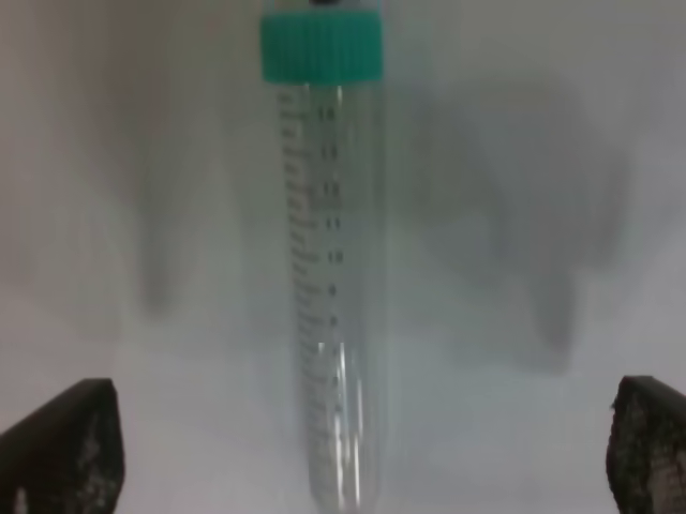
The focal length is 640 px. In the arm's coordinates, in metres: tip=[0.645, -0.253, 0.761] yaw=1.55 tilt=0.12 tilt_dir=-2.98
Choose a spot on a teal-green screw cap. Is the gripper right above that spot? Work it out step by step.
Teal-green screw cap: at (323, 48)
Where the gripper would land: (362, 356)
Error right in the image ≈ -0.008 m
Error up in the image ≈ 0.067 m
Image right, in the arm's axes = (cos(yaw), sin(yaw)) = (cos(1.55), sin(1.55)) = (0.021, 1.000)
Image up, in the arm's axes = (-sin(yaw), cos(yaw)) = (-1.000, 0.021)
Move = error right · image right + error up · image up = -0.008 · (0.021, 1.000) + 0.067 · (-1.000, 0.021) = (-0.067, -0.007) m
Target = tip + move = (0.645, -0.253) + (-0.067, -0.007) = (0.578, -0.260) m
Length of the move = √((-0.067)² + (-0.007)²) = 0.067 m
Lined up (within 0.02 m)? 0.067 ≥ 0.02, so no
